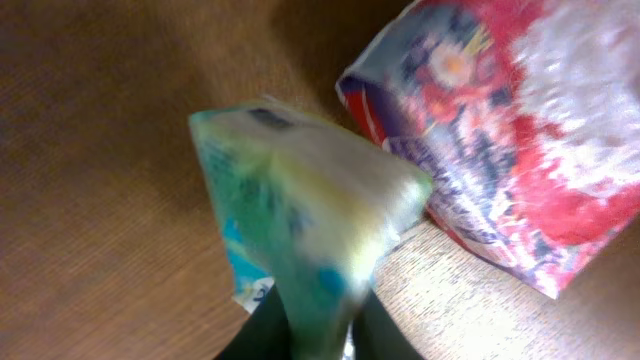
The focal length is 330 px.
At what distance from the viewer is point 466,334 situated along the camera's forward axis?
19.7 cm

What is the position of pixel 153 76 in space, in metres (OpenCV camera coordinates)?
(-0.069, -0.043, 0.135)

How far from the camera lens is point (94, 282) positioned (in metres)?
0.14

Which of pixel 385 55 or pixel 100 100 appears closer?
pixel 385 55

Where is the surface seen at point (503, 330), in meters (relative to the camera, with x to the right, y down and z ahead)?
(0.118, 0.095, 0.203)

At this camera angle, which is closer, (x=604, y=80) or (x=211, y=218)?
(x=604, y=80)

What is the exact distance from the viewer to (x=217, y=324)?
0.16 metres

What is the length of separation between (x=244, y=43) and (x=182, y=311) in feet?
0.42

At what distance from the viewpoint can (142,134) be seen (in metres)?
0.14

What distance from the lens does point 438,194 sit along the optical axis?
127 millimetres

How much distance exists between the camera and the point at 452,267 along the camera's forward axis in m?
0.19

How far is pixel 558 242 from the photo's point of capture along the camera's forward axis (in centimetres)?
13.1

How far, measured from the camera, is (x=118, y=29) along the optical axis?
0.13 m

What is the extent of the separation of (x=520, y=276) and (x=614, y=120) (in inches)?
2.77

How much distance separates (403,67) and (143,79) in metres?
0.10

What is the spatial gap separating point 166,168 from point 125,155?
0.02 m

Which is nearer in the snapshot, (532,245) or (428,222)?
(532,245)
